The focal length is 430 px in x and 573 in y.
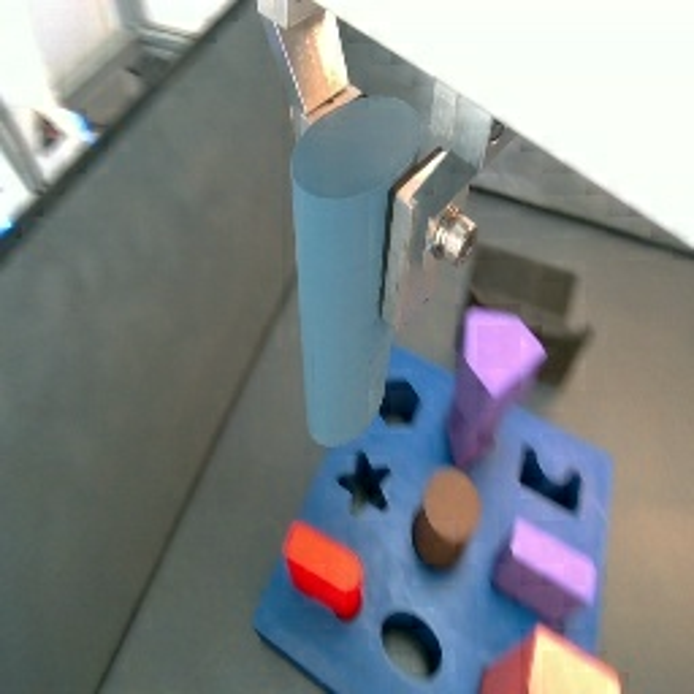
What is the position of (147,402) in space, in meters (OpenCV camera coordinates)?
(-0.174, 0.036, 0.386)

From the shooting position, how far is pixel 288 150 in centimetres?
55.1

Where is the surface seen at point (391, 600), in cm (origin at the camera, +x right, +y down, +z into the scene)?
(4.0, 14.1, 31.8)

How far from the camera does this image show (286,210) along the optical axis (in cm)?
53.9

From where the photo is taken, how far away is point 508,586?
0.312 m

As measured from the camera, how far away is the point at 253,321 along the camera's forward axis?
0.486 m

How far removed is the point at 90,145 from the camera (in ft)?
1.291

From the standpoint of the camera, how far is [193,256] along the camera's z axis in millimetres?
439

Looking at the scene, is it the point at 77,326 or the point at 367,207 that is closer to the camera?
the point at 367,207

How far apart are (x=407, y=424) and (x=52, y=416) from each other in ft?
1.033

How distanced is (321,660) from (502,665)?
12.2 centimetres

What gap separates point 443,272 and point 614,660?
13.56 inches

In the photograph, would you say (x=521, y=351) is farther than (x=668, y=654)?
No

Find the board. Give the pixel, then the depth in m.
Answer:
(389,557), 0.332 m

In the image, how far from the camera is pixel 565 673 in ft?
0.678

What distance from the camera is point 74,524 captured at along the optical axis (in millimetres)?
330

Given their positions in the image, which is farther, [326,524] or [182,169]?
[182,169]

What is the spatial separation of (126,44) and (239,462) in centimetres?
80.6
